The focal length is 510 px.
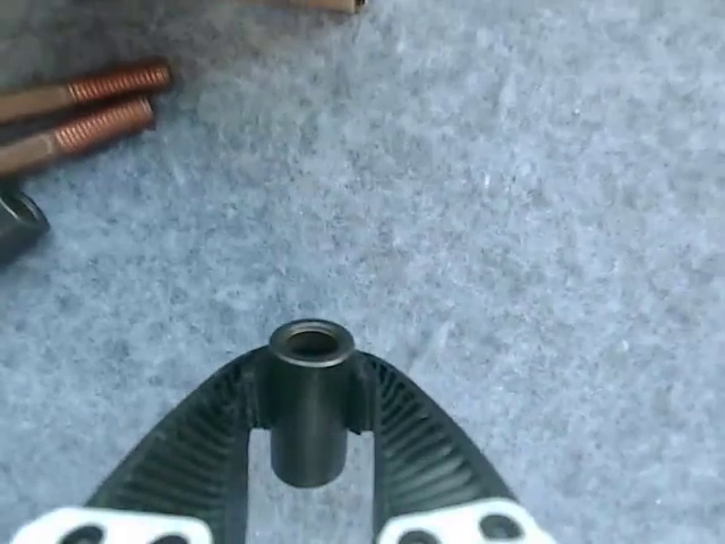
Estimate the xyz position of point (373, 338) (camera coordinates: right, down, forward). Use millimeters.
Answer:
(1, 20, 152)

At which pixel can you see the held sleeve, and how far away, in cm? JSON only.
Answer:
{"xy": [307, 415], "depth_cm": 11.2}

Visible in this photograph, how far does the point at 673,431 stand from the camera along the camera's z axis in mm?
148

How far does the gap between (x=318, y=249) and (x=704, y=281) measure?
11.2cm

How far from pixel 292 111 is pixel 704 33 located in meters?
0.12

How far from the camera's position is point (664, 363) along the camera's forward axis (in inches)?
5.84

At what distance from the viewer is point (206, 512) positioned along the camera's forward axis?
3.10 inches

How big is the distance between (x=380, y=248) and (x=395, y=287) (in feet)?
0.04

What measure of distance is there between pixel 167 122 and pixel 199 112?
0.01m

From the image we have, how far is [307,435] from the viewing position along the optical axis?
114mm

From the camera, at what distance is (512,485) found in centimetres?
14.8

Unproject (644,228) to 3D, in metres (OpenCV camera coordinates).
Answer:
(0.079, -0.013, 0.149)

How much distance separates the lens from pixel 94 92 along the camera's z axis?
145 millimetres

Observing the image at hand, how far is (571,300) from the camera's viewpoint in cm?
15.0

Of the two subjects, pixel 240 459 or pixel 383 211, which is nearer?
pixel 240 459

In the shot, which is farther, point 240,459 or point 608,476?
point 608,476

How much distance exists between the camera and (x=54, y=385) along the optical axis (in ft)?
0.51
